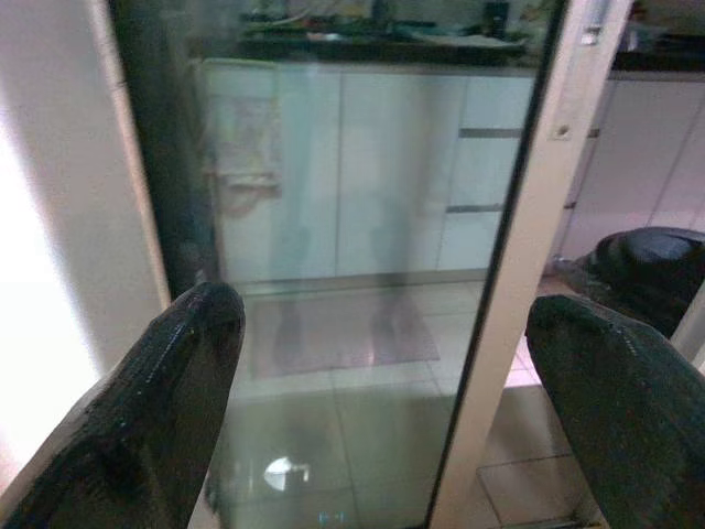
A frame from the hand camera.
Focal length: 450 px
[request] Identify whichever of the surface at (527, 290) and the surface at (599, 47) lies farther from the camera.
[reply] The surface at (527, 290)
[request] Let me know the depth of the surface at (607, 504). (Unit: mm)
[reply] ~76 mm
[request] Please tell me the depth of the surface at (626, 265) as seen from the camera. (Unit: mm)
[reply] ~910 mm
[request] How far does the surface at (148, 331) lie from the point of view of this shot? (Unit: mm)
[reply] ~81 mm
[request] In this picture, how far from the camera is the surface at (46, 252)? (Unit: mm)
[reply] ~237 mm
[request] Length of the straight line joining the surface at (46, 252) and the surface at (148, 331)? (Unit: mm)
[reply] ~201 mm
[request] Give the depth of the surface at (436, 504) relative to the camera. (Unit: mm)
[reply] ~827 mm
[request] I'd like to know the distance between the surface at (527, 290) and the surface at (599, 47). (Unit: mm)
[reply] ~270 mm
